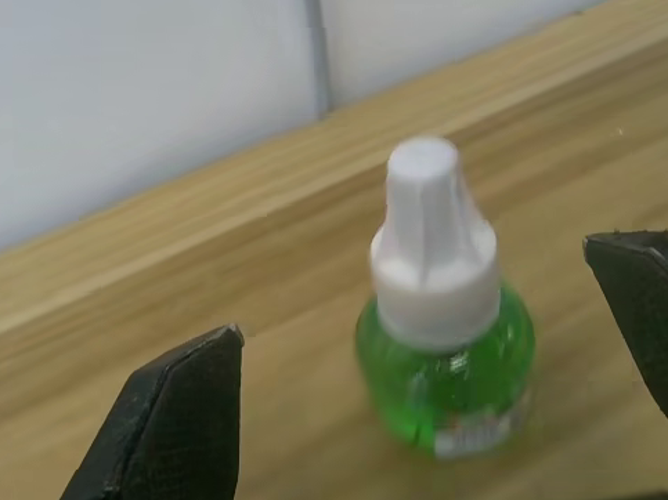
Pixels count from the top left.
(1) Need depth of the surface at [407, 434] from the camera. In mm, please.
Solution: 123
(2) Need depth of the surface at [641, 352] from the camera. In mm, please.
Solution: 83
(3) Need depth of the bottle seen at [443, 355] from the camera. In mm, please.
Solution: 108
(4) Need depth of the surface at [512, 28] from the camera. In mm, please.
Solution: 290
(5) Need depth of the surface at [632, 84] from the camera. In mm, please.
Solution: 246
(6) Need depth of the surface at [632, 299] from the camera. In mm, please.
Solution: 85
